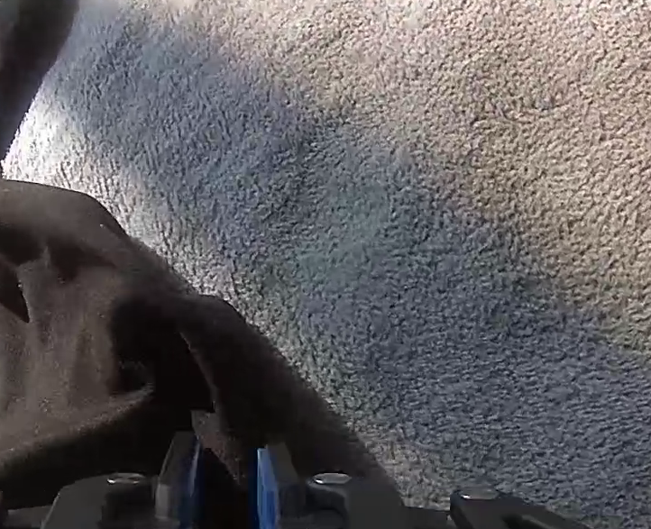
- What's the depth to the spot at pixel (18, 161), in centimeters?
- Depth: 28.4 cm.
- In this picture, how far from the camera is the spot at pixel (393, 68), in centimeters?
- About 19.4 cm from the camera.
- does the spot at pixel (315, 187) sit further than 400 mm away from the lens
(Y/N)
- N
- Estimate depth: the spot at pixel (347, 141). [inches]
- Its depth is about 7.5 in.
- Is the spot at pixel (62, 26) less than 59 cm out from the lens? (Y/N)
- Y
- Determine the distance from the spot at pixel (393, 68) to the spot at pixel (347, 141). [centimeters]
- I get 2.7 cm.
